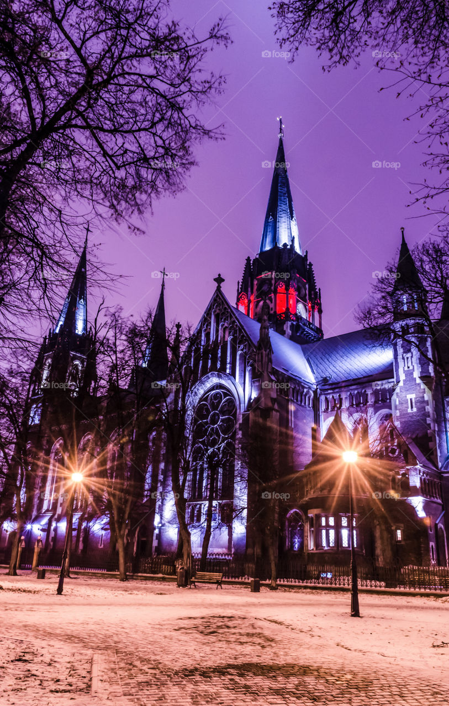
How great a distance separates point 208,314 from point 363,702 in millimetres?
43066

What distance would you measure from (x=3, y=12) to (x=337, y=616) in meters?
13.6

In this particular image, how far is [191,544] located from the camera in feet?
133

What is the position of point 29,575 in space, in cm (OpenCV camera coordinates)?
(-1108, 1264, 2861)

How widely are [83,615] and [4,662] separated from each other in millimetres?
5309

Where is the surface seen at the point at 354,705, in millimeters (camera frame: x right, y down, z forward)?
(1319, 3575, 5094)

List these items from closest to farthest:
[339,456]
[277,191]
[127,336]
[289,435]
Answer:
[127,336], [339,456], [289,435], [277,191]

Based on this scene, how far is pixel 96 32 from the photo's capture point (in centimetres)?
570

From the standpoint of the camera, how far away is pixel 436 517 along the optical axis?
1287 inches

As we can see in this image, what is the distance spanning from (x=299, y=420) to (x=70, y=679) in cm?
3795

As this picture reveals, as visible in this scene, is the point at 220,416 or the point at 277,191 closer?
the point at 220,416

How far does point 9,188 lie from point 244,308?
52.3 metres

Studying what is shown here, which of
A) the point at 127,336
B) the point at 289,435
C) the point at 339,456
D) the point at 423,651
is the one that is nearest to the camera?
the point at 423,651

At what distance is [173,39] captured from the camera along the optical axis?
19.4 ft

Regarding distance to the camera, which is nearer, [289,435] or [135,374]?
[135,374]

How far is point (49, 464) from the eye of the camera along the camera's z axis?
5528 centimetres

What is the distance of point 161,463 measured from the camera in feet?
148

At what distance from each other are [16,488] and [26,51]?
28.2 meters

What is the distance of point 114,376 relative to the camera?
92.0ft

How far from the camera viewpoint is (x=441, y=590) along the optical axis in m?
22.5

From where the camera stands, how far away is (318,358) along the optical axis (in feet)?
160

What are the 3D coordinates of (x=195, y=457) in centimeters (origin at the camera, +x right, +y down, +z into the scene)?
(-225, 806, 3875)

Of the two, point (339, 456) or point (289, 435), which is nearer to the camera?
point (339, 456)
